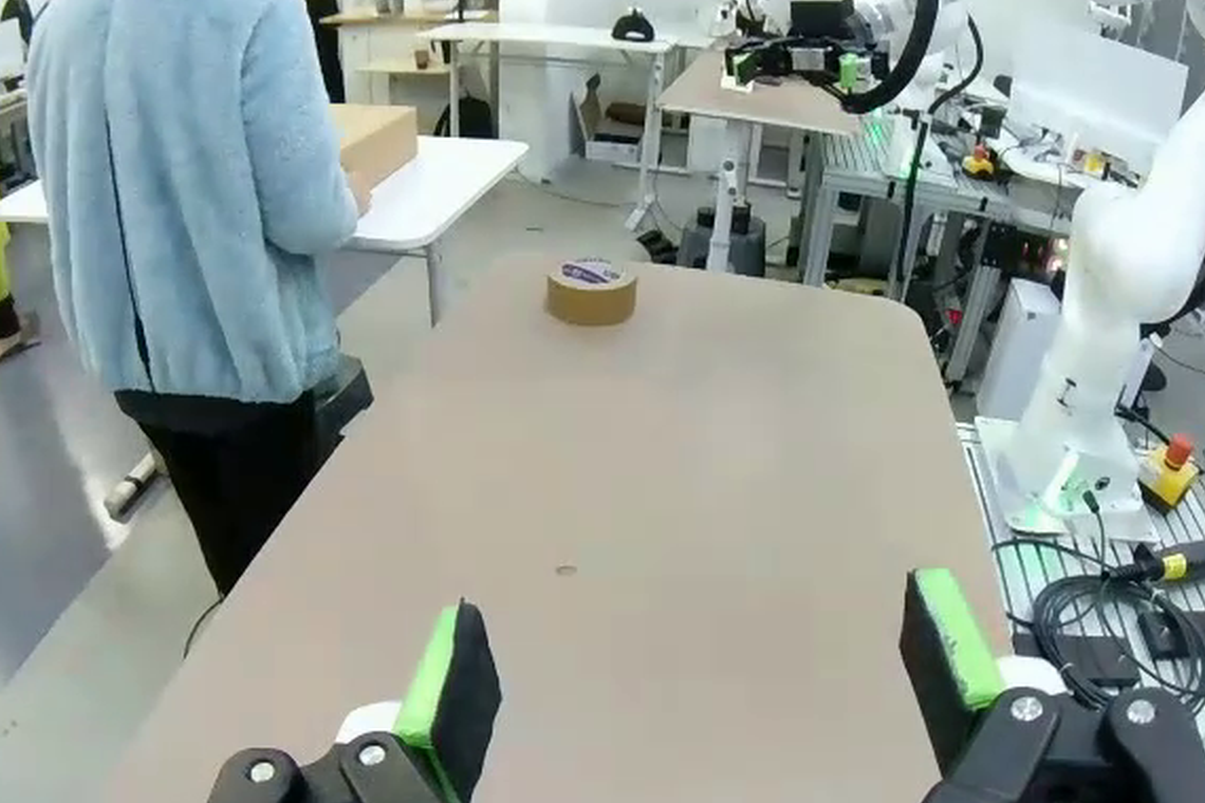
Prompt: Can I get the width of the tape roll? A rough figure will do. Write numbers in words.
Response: one hundred five millimetres

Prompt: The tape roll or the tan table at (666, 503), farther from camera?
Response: the tape roll

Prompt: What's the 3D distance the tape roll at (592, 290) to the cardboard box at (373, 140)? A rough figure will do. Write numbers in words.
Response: six hundred fifty-one millimetres

